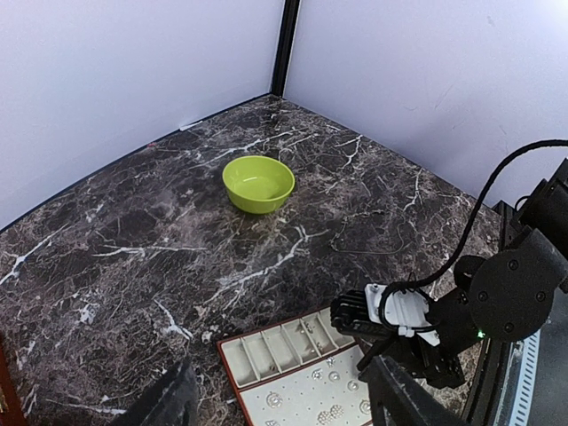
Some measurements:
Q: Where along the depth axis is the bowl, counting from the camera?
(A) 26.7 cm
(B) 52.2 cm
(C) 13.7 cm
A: (B)
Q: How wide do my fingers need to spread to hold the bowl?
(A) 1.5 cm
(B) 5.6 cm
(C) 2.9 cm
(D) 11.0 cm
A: (D)
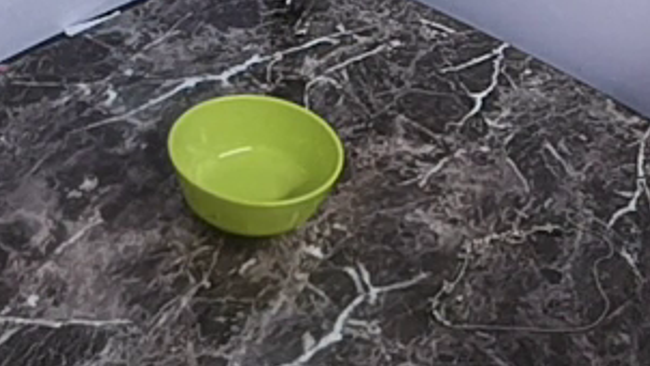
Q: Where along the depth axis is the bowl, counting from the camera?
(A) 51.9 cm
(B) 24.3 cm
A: (A)
